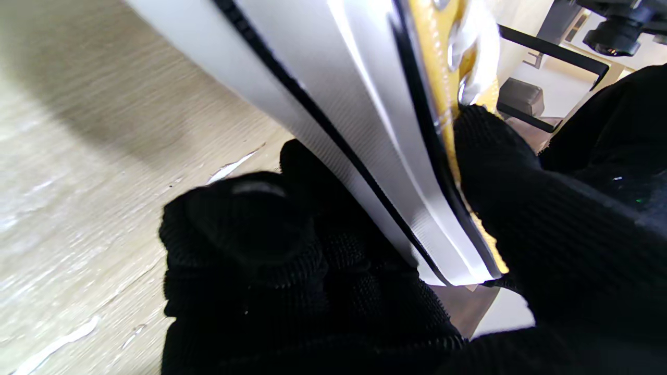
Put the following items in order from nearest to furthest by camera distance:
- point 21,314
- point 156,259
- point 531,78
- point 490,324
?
point 21,314 < point 156,259 < point 490,324 < point 531,78

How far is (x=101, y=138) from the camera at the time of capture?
0.104 m

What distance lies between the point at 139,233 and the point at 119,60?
82 millimetres

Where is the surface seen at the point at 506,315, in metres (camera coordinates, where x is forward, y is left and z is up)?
(0.450, -0.264, -0.208)

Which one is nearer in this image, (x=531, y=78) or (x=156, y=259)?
(x=156, y=259)

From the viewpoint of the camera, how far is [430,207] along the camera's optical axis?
0.083 meters

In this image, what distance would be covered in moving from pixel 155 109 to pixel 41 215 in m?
0.055

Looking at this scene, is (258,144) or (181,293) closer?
(181,293)

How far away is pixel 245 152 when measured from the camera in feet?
0.542

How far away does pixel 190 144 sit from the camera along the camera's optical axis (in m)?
0.134

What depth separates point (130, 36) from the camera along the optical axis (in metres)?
0.094

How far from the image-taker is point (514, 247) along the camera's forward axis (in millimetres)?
65

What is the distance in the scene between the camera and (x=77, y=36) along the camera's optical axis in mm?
84

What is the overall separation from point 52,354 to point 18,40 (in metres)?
0.146

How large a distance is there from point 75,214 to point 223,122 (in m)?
0.071

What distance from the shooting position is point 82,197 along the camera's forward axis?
0.359 feet

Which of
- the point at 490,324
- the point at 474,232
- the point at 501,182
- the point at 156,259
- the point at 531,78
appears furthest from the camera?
the point at 531,78

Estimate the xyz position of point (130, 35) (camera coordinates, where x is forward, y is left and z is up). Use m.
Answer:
(0.094, 0.070, 0.050)

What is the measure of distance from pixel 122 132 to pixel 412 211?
0.366 ft

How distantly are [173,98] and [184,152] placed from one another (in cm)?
2.7

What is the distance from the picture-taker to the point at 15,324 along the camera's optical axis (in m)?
0.114

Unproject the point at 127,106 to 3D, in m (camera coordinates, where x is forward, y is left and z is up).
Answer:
(0.105, 0.079, 0.029)
